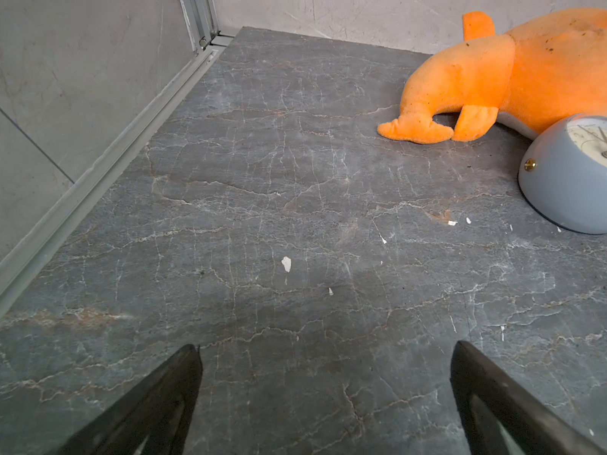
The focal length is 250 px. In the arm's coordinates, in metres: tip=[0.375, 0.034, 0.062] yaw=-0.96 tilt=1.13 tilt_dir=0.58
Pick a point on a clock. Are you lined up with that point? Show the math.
Clock: pixel (603, 171)
Going straight down, the gripper lands at: (319, 381)
Error right in the image ≈ 0.186 m
Error up in the image ≈ 0.108 m
Image right, in the arm's axes = (cos(yaw), sin(yaw)) = (cos(-0.96), sin(-0.96)) = (0.574, -0.819)
Image up, in the arm's axes = (-sin(yaw), cos(yaw)) = (0.819, 0.574)
Move = error right * image right + error up * image up = 0.186 * (0.574, -0.819) + 0.108 * (0.819, 0.574) = (0.195, -0.090) m
Target = tip + move = (0.375, 0.034) + (0.195, -0.090) = (0.570, -0.056) m
Length of the move = sqrt(0.195^2 + (-0.090)^2) = 0.215 m
Lined up (within 0.02 m)? 0.215 >= 0.02, so no
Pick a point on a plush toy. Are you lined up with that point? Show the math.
Plush toy: pixel (572, 62)
Going straight down, the gripper lands at: (319, 381)
Error right in the image ≈ 0.197 m
Error up in the image ≈ 0.198 m
Image right, in the arm's axes = (cos(yaw), sin(yaw)) = (cos(-0.96), sin(-0.96)) = (0.574, -0.819)
Image up, in the arm's axes = (-sin(yaw), cos(yaw)) = (0.819, 0.574)
Move = error right * image right + error up * image up = 0.197 * (0.574, -0.819) + 0.198 * (0.819, 0.574) = (0.275, -0.048) m
Target = tip + move = (0.375, 0.034) + (0.275, -0.048) = (0.650, -0.014) m
Length of the move = sqrt(0.275^2 + (-0.048)^2) = 0.279 m
Lined up (within 0.02 m)? 0.279 >= 0.02, so no
